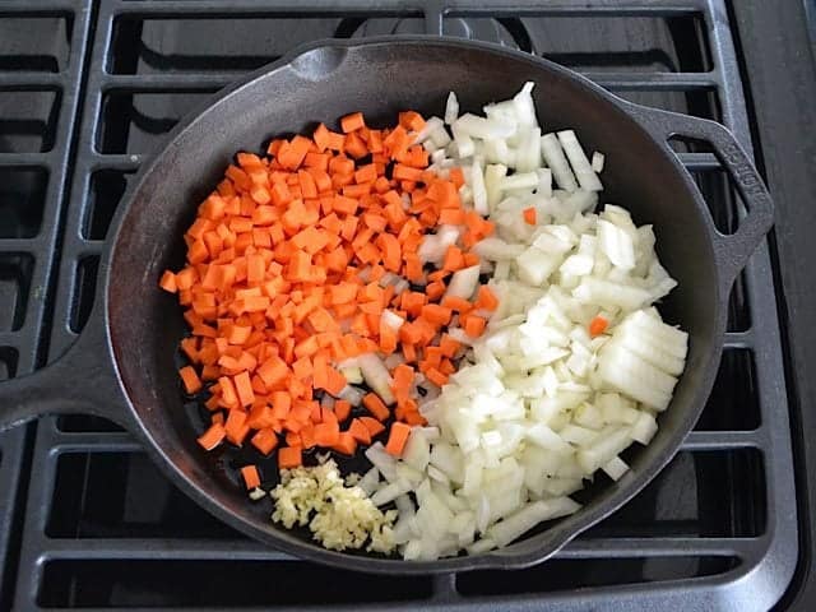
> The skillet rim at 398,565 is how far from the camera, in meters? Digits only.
0.608
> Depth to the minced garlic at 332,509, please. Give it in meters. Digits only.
0.675
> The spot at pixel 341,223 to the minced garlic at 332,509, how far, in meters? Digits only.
0.154
